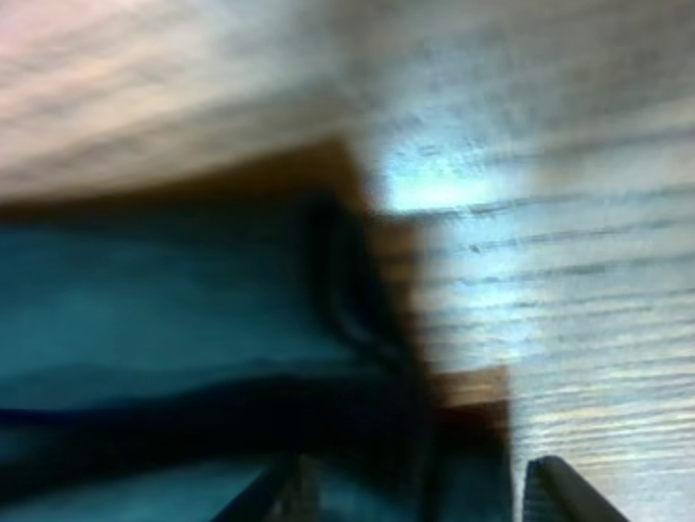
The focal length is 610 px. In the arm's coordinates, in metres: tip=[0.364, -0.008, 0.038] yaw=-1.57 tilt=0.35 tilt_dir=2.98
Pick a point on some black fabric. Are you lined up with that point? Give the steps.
Black fabric: at (81, 362)
Where the gripper would land: (431, 284)
Gap right in the image ≈ -0.080 m
Gap up in the image ≈ -0.023 m
Image right, in the arm's axes = (cos(yaw), sin(yaw)) = (cos(-1.57), sin(-1.57)) = (0.001, -1.000)
Image up, in the arm's axes = (-sin(yaw), cos(yaw)) = (1.000, 0.001)
Move = gap right × image right + gap up × image up = -0.080 × (0.001, -1.000) + (-0.023) × (1.000, 0.001) = (-0.023, 0.080) m
Goal = tip + move = (0.364, -0.008) + (-0.023, 0.080) = (0.341, 0.072) m
Distance to move = √((-0.023)² + 0.080²) = 0.083 m
Lined up (within 0.02 m)? 0.083 ≥ 0.02, so no
